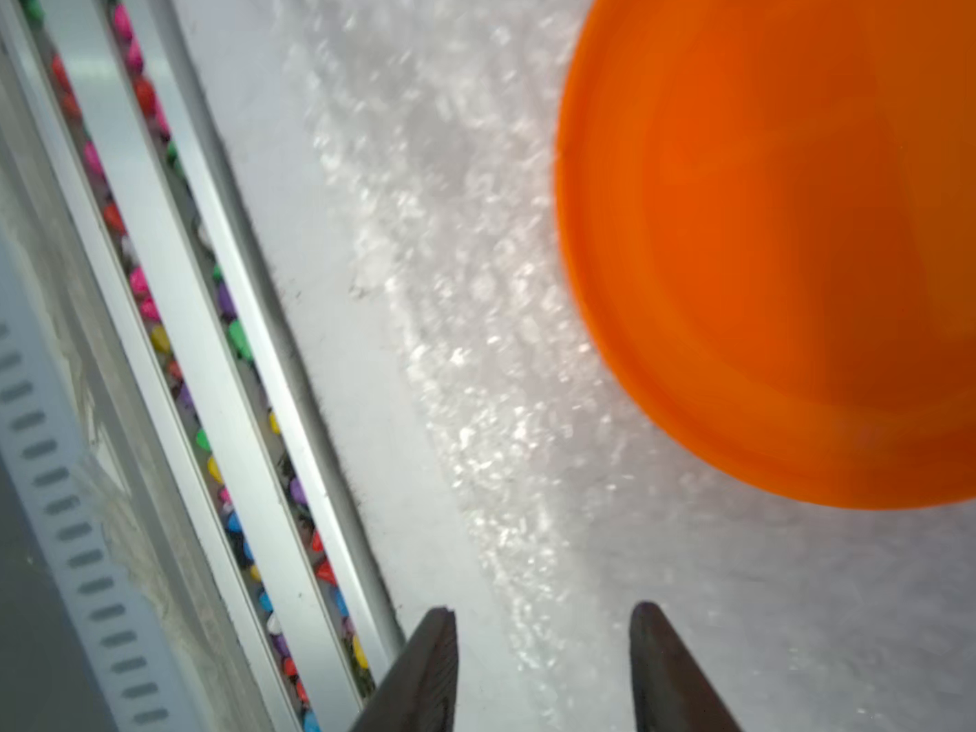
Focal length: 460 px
- If I pad the canvas so the orange plate @ (882, 192) ends up centred, which side needs the extra padding, left or right?
- right
- Which way should the orange plate @ (882, 192) slide to get closer to the centre of the photo, right or left?
- left
- If a spotlight crossed the photo starting at the left edge, would it light the bubble wrap @ (973, 645) before or after lighting the centre?
- after
